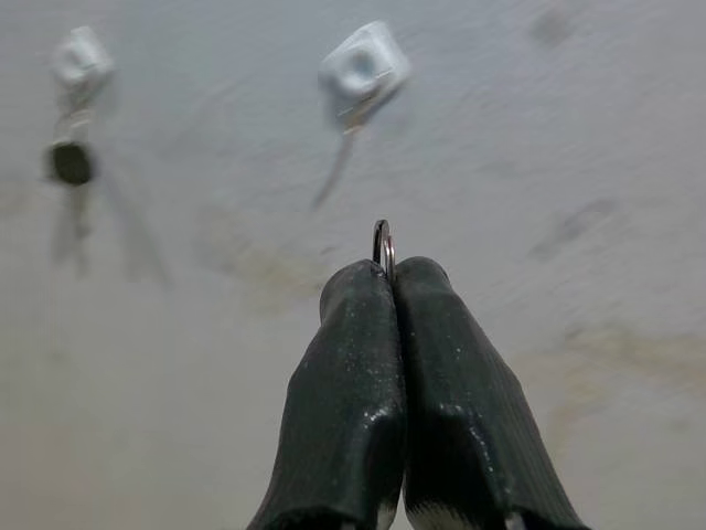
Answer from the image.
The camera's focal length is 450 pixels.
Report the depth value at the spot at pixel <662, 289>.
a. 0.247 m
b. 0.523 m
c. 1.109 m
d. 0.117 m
a. 0.247 m
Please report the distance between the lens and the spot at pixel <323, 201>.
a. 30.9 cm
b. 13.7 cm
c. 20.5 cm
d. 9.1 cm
a. 30.9 cm
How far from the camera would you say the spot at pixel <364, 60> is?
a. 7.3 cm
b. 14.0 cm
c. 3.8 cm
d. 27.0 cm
d. 27.0 cm
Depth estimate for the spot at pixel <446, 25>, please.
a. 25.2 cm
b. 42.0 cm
a. 25.2 cm
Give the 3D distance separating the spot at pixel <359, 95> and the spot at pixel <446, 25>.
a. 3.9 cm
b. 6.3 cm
b. 6.3 cm
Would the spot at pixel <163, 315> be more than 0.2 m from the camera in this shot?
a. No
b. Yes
b. Yes
